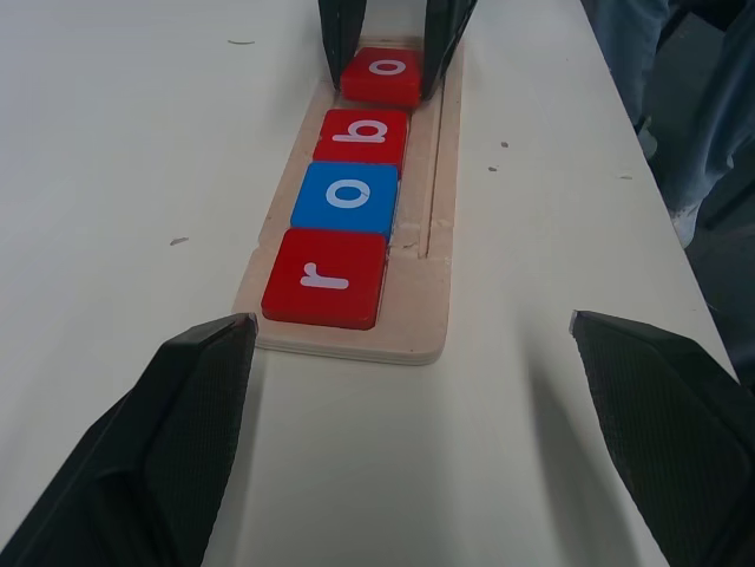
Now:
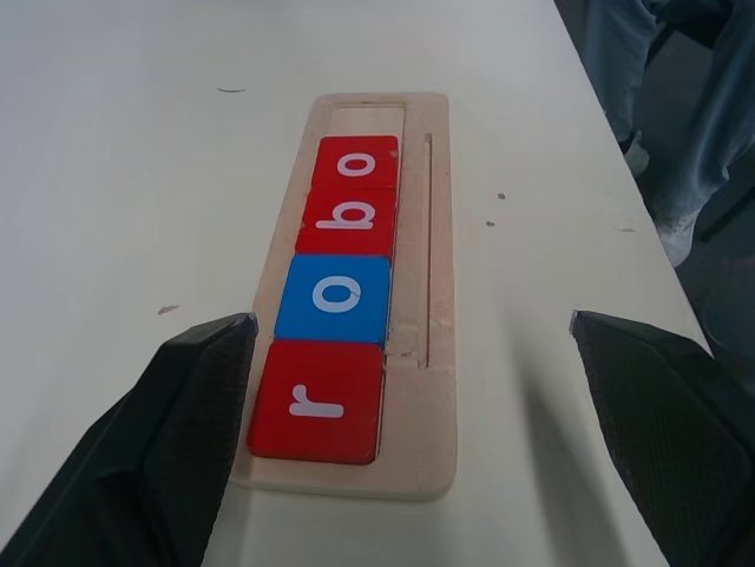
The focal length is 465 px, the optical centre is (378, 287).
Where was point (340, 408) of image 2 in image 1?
[345, 281]
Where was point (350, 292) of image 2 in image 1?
[361, 192]
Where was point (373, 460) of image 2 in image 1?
[372, 326]
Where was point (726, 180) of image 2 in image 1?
[730, 168]
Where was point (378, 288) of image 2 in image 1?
[386, 190]
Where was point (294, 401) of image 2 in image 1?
[305, 275]
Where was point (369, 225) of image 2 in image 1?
[381, 139]
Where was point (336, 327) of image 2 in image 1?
[346, 219]
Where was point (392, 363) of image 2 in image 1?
[394, 253]
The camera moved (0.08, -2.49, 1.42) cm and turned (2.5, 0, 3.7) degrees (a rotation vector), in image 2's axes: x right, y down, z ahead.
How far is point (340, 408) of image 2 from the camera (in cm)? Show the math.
Same point in image 1: (345, 281)
Lens distortion: small
With the camera's turn undone = (345, 281) rotated by (-2.5, 0, -3.7) degrees = (345, 303)
Parallax in y = 303 - 408 = -105 px
Pixels from centre = 303 - 287 = 16 px
Depth = (focal length * move down - pixels from centre * move ahead) / parallax = (465 * (-2.49) - 16 * 1.42) / (-105) = (-1157.85 - 22.72) / (-105) = -1180.57 / (-105) = 11.2 cm
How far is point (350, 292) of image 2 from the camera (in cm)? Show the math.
Same point in image 1: (361, 192)
Lens distortion: small
With the camera's turn undone = (361, 192) rotated by (-2.5, 0, -3.7) degrees = (356, 214)
Parallax in y = 214 - 292 = -78 px
Pixels from centre = 214 - 287 = -73 px
Depth = (focal length * move down - pixels from centre * move ahead) / parallax = (465 * (-2.49) - (-73) * 1.42) / (-78) = (-1157.85 - (-103.66)) / (-78) = -1054.19 / (-78) = 13.5 cm
